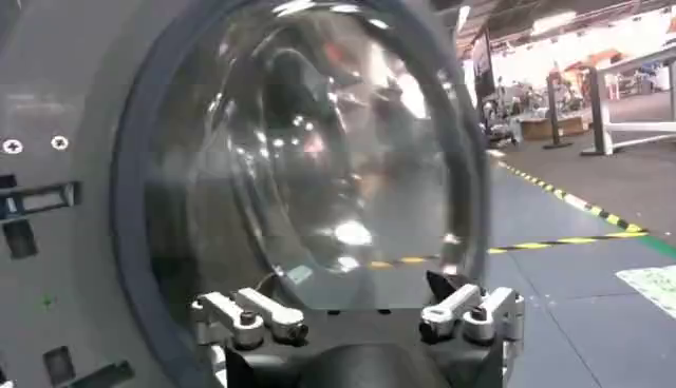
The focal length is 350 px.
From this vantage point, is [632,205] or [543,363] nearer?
[543,363]

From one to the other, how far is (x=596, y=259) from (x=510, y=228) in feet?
2.096

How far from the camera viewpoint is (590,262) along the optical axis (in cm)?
134.6

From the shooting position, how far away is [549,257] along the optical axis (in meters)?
1.466

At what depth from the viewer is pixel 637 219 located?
167.6 cm

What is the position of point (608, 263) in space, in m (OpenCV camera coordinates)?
(1.017, 0.244, 1.303)

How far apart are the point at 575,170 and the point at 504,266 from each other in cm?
232.1

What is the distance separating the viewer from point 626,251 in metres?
1.359

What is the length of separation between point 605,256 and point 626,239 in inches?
8.22

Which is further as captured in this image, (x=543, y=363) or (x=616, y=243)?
(x=616, y=243)

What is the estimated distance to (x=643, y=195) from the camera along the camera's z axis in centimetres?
203.1

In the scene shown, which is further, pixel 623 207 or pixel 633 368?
pixel 623 207

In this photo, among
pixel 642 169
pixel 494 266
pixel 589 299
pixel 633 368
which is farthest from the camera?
pixel 642 169

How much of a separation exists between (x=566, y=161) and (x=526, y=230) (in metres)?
2.443

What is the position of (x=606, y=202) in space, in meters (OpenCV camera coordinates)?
(1.583, 0.027, 2.043)

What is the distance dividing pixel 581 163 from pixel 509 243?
7.607ft

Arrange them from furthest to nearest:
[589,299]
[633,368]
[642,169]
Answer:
[642,169] → [589,299] → [633,368]

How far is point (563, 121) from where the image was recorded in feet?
18.473

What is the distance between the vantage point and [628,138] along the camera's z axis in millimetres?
3808

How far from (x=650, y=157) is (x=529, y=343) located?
303.3 cm

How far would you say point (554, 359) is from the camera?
0.871m

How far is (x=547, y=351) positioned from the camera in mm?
902

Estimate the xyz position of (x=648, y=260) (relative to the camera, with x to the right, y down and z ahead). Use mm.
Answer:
(1120, 227, 1254)
